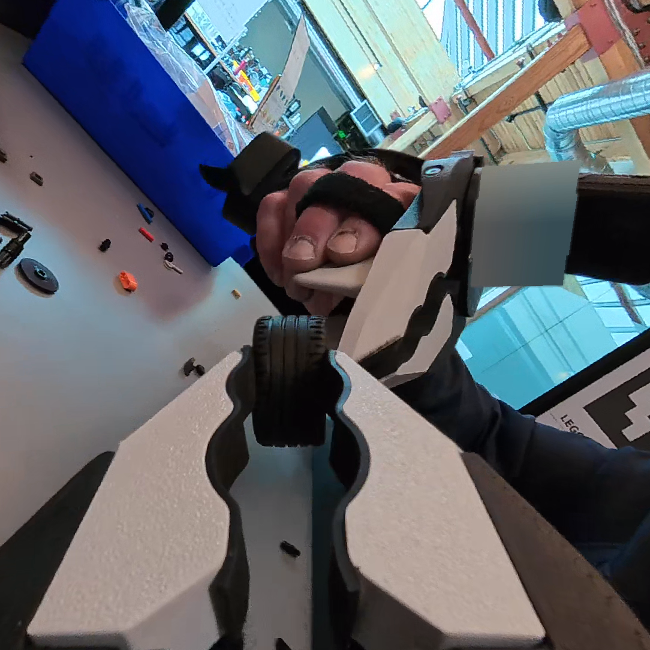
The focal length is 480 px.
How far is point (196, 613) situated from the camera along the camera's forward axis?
0.199 feet

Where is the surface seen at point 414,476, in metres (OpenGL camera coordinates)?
(0.016, -0.028, -0.086)

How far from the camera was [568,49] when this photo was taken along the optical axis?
3.956 m

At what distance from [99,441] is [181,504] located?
0.177 meters

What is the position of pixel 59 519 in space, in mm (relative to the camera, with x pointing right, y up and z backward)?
(-44, -32, -72)

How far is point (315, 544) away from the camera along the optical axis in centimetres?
33.8

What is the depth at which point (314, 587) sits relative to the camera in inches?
11.74

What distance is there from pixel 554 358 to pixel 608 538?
436.1 cm

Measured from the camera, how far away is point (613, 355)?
76.2 cm

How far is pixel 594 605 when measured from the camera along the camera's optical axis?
0.063 meters

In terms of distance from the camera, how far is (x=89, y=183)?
44.1 centimetres

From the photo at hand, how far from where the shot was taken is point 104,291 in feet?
1.088

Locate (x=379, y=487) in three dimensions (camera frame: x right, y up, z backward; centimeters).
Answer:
(1.0, -3.0, -8.3)

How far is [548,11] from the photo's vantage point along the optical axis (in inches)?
167.75
